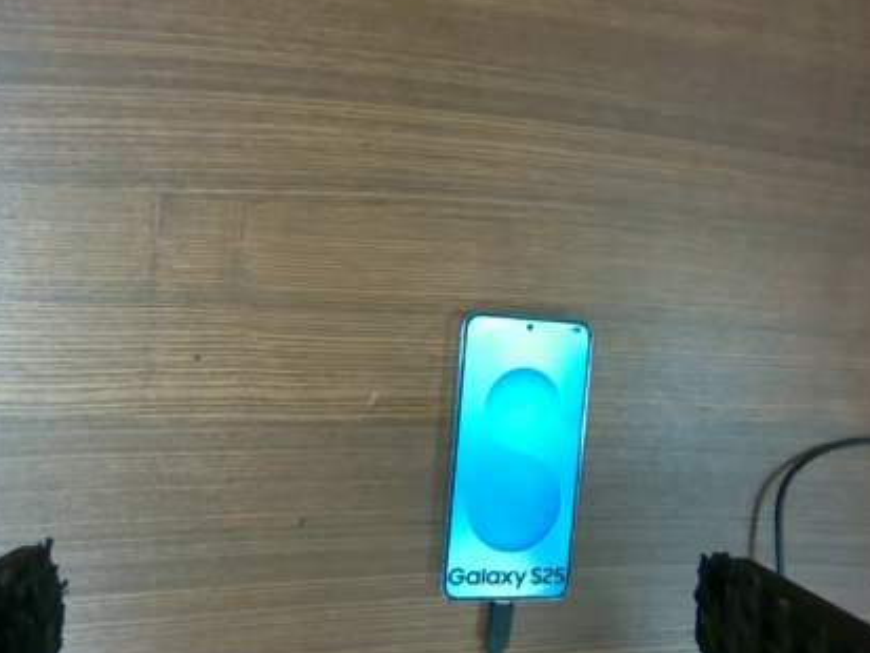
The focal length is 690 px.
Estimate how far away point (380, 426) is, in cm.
33.9
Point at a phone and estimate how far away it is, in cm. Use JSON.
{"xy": [525, 357], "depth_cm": 34.7}
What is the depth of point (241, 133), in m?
0.317
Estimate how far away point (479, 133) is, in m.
0.344
